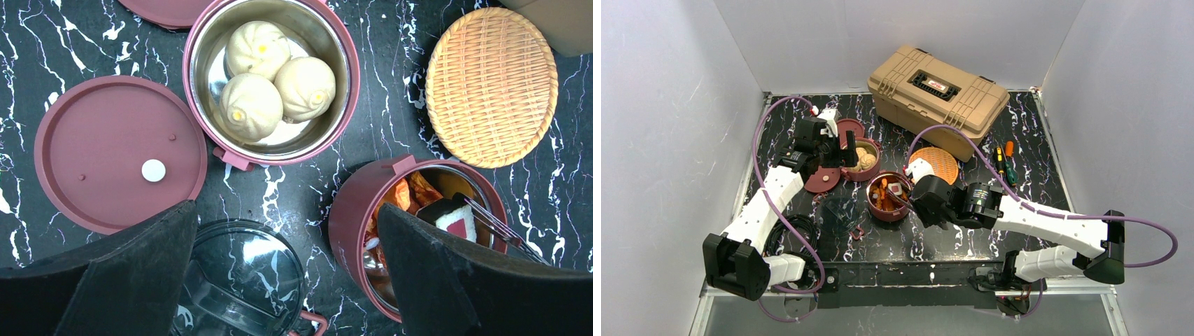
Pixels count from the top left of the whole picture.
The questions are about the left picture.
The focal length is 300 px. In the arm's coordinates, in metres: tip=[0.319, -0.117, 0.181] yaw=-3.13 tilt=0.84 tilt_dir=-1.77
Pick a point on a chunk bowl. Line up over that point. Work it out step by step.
Chunk bowl: at (350, 231)
Where the gripper would land: (251, 178)
Gap right in the picture ≈ 0.075 m
Gap up in the picture ≈ -0.040 m
Picture right, in the arm's axes = (cos(yaw), sin(yaw)) = (cos(-3.13), sin(-3.13)) = (-1.000, -0.012)
Picture up, in the arm's axes = (-sin(yaw), cos(yaw)) = (0.012, -1.000)
Move = gap right · picture right + gap up · picture up = 0.075 · (-1.000, -0.012) + (-0.040) · (0.012, -1.000) = (-0.075, 0.039) m
Target = tip + move = (0.319, -0.117) + (-0.075, 0.039) = (0.244, -0.078) m
Length of the move = √((-0.075)² + 0.039²) = 0.085 m
Already lined up (within 0.02 m)? 0.085 ≥ 0.02, so no
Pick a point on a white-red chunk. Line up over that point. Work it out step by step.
White-red chunk: at (458, 222)
Where the gripper would land: (251, 178)
Gap right in the picture ≈ 0.166 m
Gap up in the picture ≈ -0.033 m
Picture right, in the arm's axes = (cos(yaw), sin(yaw)) = (cos(-3.13), sin(-3.13)) = (-1.000, -0.012)
Picture up, in the arm's axes = (-sin(yaw), cos(yaw)) = (0.012, -1.000)
Move = gap right · picture right + gap up · picture up = 0.166 · (-1.000, -0.012) + (-0.033) · (0.012, -1.000) = (-0.166, 0.031) m
Target = tip + move = (0.319, -0.117) + (-0.166, 0.031) = (0.153, -0.086) m
Length of the move = √((-0.166)² + 0.031²) = 0.169 m
Already lined up (within 0.02 m)? 0.169 ≥ 0.02, so no
